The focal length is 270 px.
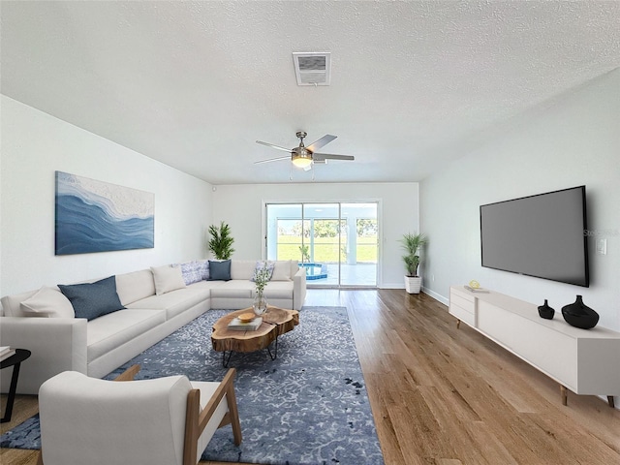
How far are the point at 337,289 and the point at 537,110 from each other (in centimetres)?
502

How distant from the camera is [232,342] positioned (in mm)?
2516

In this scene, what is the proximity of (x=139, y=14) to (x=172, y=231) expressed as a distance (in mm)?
4267

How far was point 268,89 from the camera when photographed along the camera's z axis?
7.88 feet

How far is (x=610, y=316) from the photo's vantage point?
2.18 m

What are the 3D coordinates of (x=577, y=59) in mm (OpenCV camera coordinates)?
(1951, -1259, 1981)

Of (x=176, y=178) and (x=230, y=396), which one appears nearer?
(x=230, y=396)

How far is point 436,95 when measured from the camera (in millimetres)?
2486

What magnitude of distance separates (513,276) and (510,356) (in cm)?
92

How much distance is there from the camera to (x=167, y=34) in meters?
1.75

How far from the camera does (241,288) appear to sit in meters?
4.61

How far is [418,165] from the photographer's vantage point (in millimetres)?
5086

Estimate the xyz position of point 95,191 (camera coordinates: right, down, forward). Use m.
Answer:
(-2.77, -0.53, 3.51)

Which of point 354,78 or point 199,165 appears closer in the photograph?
point 354,78

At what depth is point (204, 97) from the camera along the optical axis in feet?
8.31

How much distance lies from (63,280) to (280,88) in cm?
323

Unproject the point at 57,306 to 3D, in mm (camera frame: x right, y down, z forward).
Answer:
(-2246, 660, 2422)

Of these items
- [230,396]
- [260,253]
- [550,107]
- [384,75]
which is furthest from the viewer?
[260,253]

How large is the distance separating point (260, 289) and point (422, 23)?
9.15ft

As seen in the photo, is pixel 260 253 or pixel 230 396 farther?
pixel 260 253

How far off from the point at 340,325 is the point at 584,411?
8.17 ft

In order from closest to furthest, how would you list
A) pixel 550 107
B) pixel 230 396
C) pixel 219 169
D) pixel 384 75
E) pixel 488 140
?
pixel 230 396 < pixel 384 75 < pixel 550 107 < pixel 488 140 < pixel 219 169

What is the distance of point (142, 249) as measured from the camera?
4.45 metres
